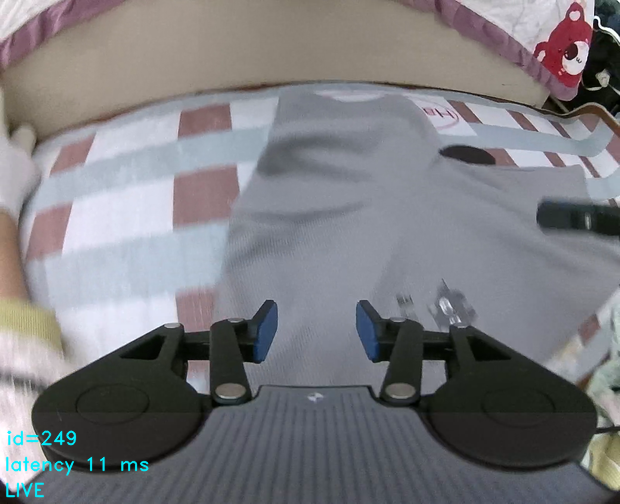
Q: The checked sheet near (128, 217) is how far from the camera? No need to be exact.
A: 24 cm
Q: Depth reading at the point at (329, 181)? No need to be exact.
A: 28 cm
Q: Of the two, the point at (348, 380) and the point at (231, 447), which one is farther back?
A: the point at (348, 380)
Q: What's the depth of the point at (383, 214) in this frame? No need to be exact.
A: 27 cm
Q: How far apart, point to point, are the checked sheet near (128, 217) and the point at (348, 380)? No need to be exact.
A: 24 cm
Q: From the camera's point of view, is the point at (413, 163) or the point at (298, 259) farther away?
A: the point at (413, 163)
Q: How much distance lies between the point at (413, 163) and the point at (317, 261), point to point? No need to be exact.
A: 18 cm
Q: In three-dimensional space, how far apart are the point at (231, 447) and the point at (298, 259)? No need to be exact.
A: 19 cm
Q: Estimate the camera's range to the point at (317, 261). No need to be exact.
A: 23 cm
